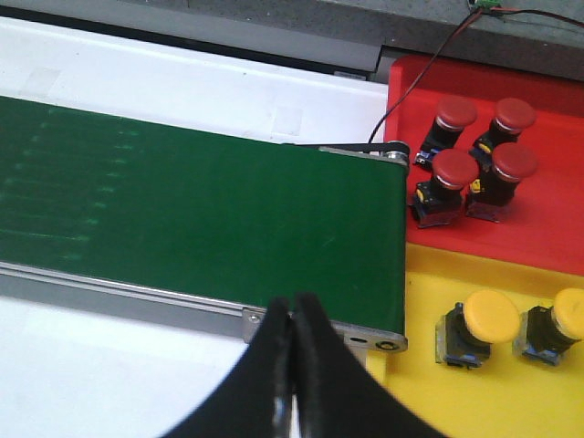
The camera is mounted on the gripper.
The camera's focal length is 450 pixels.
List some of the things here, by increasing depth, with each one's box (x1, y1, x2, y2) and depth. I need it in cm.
- green conveyor belt: [0, 98, 405, 334]; 34.0 cm
- red-capped black cylinder: [469, 142, 537, 206]; 37.9 cm
- red-capped black cylinder: [411, 149, 478, 228]; 39.7 cm
- red-capped black cylinder: [414, 96, 477, 170]; 40.8 cm
- red-capped black cylinder: [470, 98, 537, 172]; 41.2 cm

